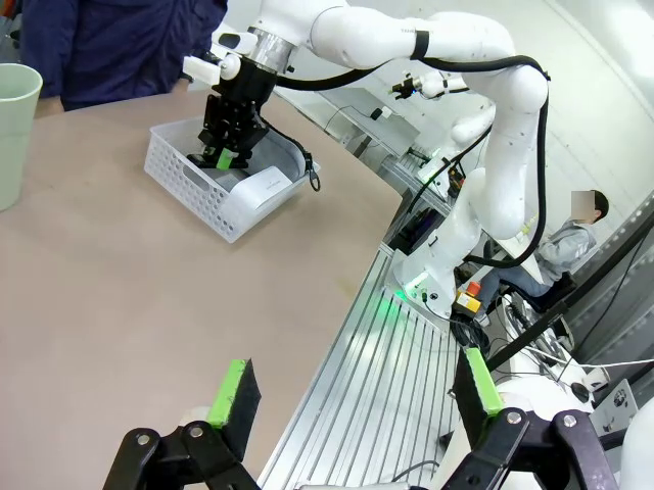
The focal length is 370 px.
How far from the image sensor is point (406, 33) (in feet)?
1.471

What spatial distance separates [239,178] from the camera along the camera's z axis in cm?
67.5

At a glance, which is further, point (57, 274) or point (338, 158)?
point (338, 158)

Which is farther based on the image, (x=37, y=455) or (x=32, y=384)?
(x=32, y=384)

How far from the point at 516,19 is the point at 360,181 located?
293.9 centimetres

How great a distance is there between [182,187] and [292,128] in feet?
1.851

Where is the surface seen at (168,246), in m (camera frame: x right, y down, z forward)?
(-0.213, -0.006, 0.465)

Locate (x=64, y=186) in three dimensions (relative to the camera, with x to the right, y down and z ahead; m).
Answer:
(-0.361, -0.089, 0.415)

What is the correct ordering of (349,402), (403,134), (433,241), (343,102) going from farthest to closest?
1. (403,134)
2. (343,102)
3. (433,241)
4. (349,402)

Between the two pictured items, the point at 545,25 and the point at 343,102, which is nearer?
the point at 343,102

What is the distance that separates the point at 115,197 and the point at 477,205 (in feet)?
2.474

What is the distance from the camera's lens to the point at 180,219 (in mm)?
513

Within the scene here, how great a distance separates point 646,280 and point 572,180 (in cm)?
126.1

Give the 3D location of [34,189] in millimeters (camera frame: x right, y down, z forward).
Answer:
(-388, -81, 377)

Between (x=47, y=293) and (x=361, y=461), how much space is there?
0.526 metres

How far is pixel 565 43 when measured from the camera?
8.111 feet

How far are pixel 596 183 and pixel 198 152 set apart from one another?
144.52 inches

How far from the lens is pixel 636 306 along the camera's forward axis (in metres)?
2.152

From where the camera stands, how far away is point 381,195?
1045 millimetres

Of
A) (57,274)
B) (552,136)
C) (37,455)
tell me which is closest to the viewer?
(37,455)

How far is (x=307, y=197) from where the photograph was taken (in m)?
0.778

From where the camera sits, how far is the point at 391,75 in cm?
325.1

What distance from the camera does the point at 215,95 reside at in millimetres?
549
